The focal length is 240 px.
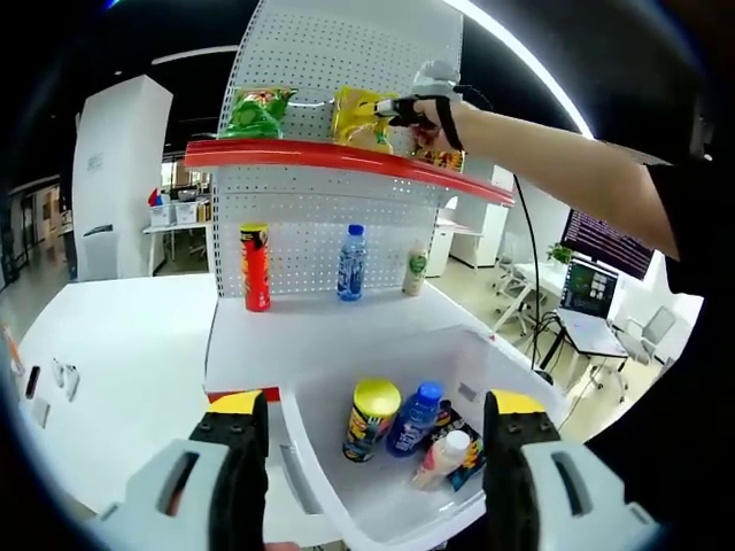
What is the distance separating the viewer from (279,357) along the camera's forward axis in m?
0.42

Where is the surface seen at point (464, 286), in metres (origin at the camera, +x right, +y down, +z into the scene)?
(1.352, 0.112, 3.489)

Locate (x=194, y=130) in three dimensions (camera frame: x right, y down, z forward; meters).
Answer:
(-3.425, -2.825, 2.961)

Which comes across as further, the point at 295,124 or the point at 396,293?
the point at 396,293

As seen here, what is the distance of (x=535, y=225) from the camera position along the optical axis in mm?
4138

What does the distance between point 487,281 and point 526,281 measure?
1.56 metres

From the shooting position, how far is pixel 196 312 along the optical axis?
0.72 m

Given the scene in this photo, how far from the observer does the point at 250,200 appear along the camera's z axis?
0.54 m

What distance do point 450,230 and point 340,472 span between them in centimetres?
345.2

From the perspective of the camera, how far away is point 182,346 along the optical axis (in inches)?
21.84

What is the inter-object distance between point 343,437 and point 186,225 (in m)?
2.58

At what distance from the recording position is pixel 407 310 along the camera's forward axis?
680mm

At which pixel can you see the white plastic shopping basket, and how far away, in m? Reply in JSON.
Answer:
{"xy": [325, 435], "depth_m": 0.390}

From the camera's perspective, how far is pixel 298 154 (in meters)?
0.29

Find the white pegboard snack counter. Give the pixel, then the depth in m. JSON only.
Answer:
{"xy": [333, 126], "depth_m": 0.469}

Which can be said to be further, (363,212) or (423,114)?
(363,212)

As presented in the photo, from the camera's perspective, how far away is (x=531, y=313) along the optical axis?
260.0 cm

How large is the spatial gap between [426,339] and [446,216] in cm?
466.4

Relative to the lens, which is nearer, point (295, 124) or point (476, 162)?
point (295, 124)
